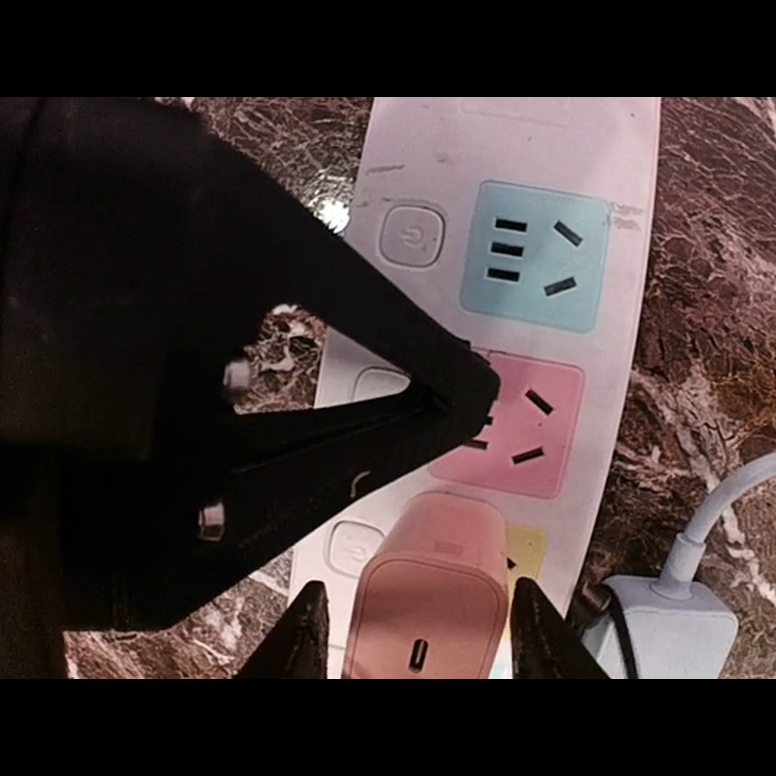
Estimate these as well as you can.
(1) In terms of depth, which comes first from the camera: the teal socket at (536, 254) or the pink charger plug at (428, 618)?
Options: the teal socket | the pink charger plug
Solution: the pink charger plug
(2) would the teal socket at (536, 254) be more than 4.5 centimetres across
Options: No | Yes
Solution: No
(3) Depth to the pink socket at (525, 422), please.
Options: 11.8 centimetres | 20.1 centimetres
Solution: 11.8 centimetres
